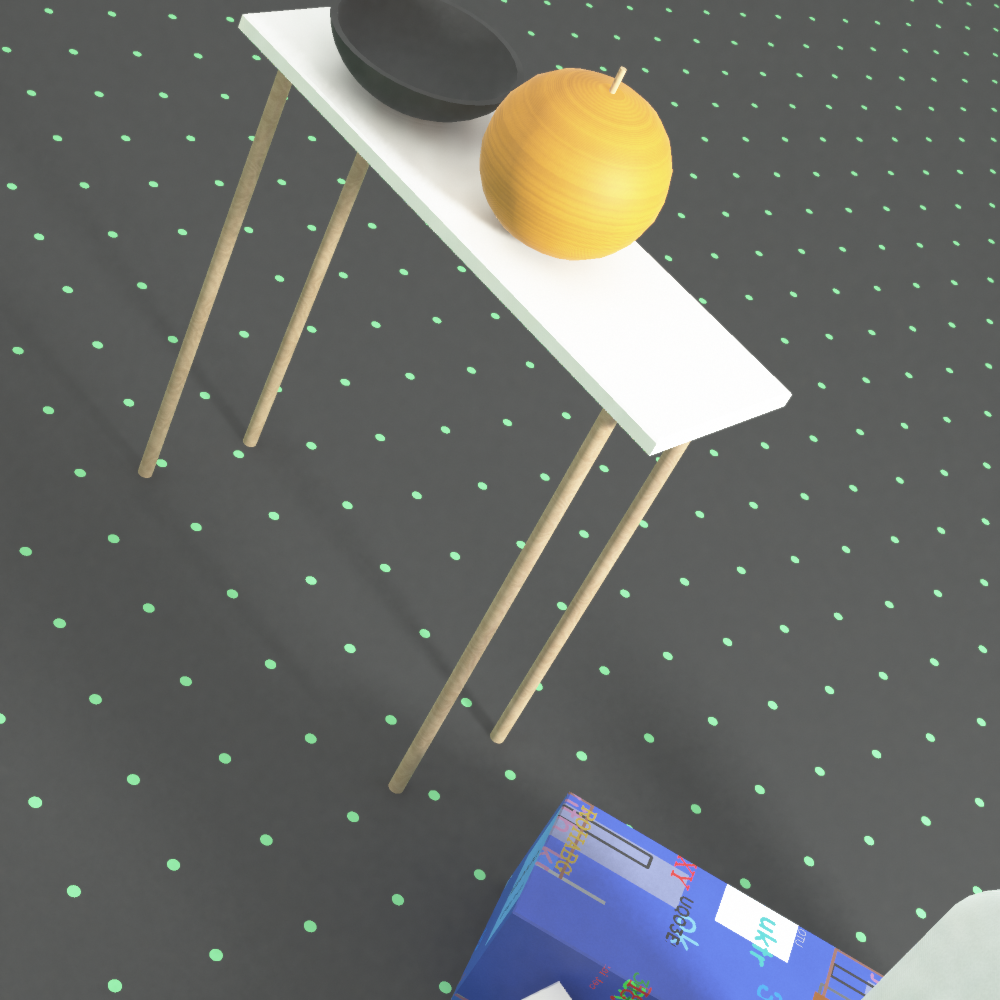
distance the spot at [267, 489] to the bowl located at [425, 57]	25.3 cm
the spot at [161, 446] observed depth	86.3 cm
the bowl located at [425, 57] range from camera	74.6 cm
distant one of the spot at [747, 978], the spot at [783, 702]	the spot at [783, 702]
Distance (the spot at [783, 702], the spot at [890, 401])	32.4 cm
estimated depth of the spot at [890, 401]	118.8 cm
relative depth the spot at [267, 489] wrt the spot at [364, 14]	16.9 cm
